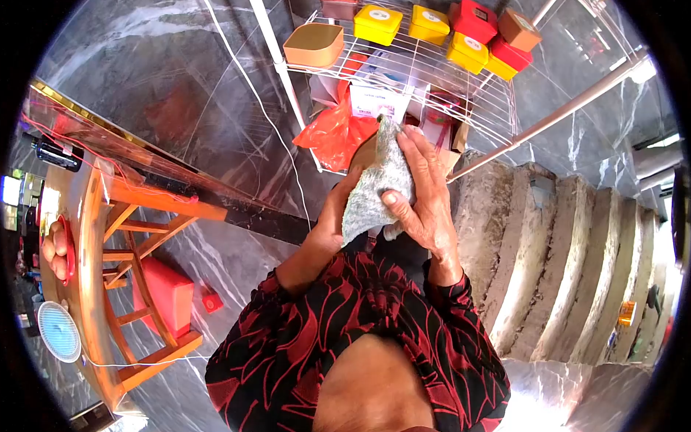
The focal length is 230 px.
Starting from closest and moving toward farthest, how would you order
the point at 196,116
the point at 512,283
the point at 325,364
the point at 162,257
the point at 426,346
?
the point at 325,364 → the point at 426,346 → the point at 196,116 → the point at 512,283 → the point at 162,257

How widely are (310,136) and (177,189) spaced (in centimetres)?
125.2

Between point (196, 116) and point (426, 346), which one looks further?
point (196, 116)

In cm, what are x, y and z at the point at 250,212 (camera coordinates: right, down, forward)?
(-53.0, -1.8, 118.9)

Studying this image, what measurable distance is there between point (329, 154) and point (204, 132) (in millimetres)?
308

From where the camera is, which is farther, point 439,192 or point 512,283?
point 512,283

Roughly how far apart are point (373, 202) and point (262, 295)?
0.792 ft

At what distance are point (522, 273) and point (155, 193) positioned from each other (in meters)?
1.669

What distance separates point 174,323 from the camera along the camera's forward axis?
37.71 inches

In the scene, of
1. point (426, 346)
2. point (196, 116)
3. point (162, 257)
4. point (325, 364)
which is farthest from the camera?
point (162, 257)

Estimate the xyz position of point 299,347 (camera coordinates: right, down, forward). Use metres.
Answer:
(-0.049, 0.140, 0.209)

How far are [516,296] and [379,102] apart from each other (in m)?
1.147

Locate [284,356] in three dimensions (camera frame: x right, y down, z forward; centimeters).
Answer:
(-6.3, 14.5, 19.6)

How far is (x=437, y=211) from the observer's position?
245 mm

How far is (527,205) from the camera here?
942 millimetres

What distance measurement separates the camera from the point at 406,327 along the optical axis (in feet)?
0.839

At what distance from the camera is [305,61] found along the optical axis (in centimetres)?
38.9

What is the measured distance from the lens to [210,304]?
1.076 m

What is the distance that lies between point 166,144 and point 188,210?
59.4 centimetres

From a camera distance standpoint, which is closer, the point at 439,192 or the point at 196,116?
the point at 439,192

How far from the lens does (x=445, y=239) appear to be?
0.264 m

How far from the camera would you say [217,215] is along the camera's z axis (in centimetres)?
111.8

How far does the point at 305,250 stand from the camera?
1.120ft
